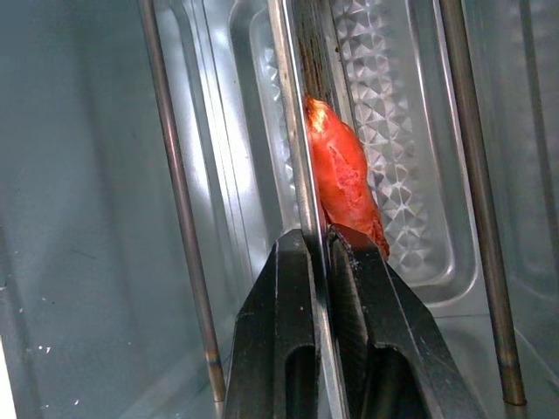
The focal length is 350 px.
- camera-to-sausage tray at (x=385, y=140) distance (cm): 24.1
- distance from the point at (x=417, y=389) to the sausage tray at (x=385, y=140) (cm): 21.0
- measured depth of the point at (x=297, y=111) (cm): 8.6
